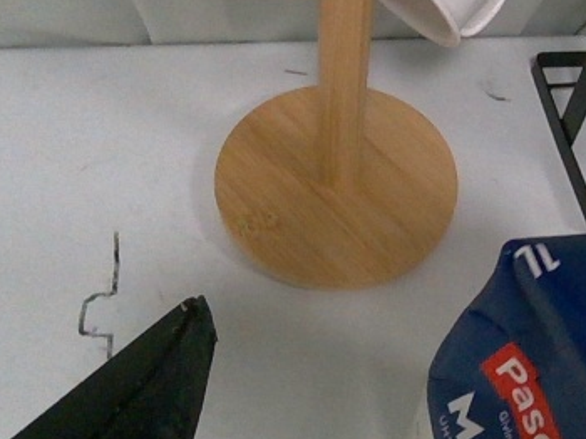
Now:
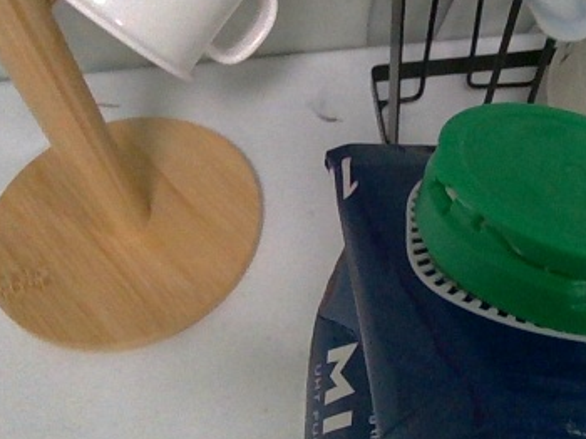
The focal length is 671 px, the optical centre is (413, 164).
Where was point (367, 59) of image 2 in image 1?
[526, 47]
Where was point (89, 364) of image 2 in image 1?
[318, 300]
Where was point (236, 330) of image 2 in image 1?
[445, 278]
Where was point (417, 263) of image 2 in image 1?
moved
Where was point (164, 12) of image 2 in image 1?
out of view
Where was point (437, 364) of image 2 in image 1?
on the gripper
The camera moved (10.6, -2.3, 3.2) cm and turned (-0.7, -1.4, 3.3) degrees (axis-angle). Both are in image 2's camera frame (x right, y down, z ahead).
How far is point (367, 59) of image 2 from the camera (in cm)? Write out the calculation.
In image 1: (526, 47)
Lens distortion: small
Without the rotation = (526, 47) rotated by (0.7, 1.4, -3.3) degrees = (536, 31)
Parallax in x = 536 - 367 = 169 px
Pixels from centre = 536 - 413 = 123 px
Depth = (focal length * move right - pixels from centre * move ahead) / parallax = (671 * 10.6 - 123 * 3.2) / 169 = (7112.6 - 393.6) / 169 = 6719 / 169 = 39.8 cm
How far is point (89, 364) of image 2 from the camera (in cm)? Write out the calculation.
In image 1: (318, 300)
Lens distortion: small
Without the rotation = (318, 300) rotated by (0.7, 1.4, -3.3) degrees = (343, 296)
Parallax in x = 343 - 89 = 254 px
Pixels from centre = 343 - 413 = -70 px
Depth = (focal length * move right - pixels from centre * move ahead) / parallax = (671 * 10.6 - (-70) * 3.2) / 254 = (7112.6 - (-224)) / 254 = 7336.6 / 254 = 28.9 cm
